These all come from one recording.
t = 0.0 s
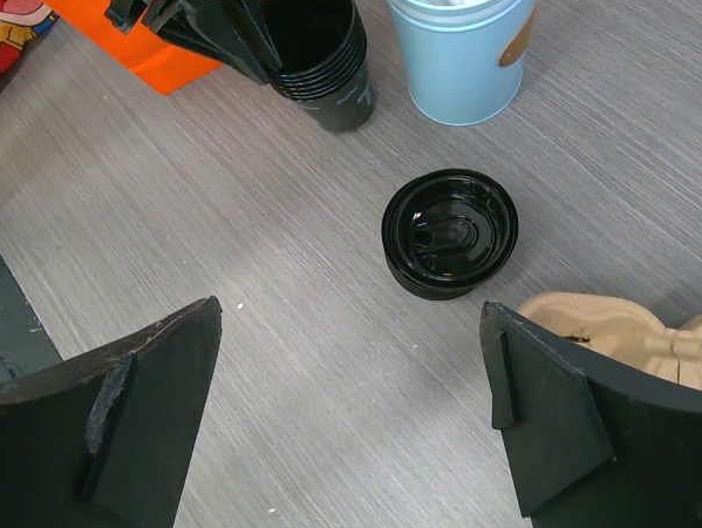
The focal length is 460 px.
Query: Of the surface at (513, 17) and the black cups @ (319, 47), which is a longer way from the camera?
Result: The black cups @ (319, 47) is the more distant one.
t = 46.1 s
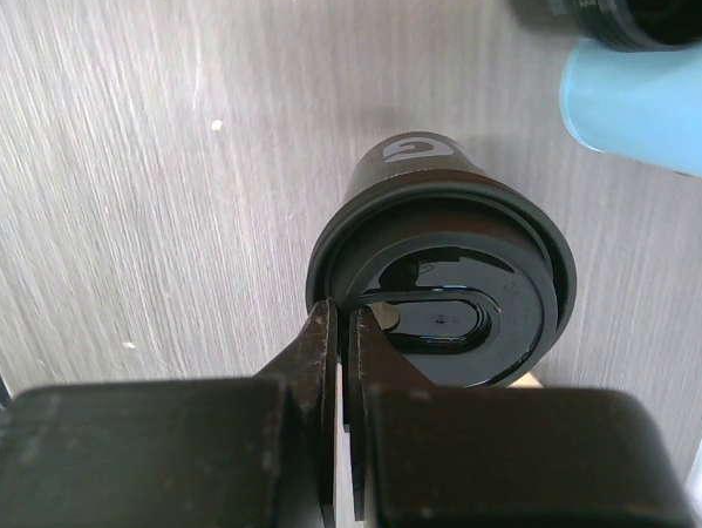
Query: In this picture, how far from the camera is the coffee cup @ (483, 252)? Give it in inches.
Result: About 5.0 inches from the camera.
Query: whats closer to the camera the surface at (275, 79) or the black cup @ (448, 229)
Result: The black cup @ (448, 229).
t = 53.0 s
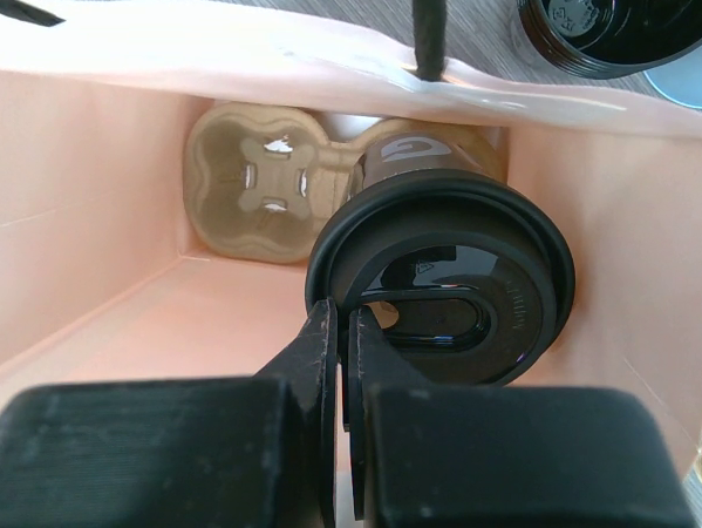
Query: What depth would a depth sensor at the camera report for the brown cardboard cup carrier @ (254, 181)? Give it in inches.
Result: Close to 14.0 inches.
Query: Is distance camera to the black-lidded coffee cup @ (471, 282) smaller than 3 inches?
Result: no
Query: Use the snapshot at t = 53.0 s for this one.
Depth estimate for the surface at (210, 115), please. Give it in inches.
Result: The depth is 13.3 inches.
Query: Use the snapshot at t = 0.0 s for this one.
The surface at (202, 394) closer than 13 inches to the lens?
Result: yes
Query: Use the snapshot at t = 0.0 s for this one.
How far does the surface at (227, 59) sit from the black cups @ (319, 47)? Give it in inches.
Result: I get 3.9 inches.
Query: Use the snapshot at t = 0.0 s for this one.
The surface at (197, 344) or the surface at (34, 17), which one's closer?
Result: The nearer one is the surface at (197, 344).
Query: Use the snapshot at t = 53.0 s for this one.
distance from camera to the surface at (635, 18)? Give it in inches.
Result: The camera is 9.4 inches from the surface at (635, 18).
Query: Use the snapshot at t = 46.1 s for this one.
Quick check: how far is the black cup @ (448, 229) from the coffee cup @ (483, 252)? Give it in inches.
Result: It's about 0.5 inches.
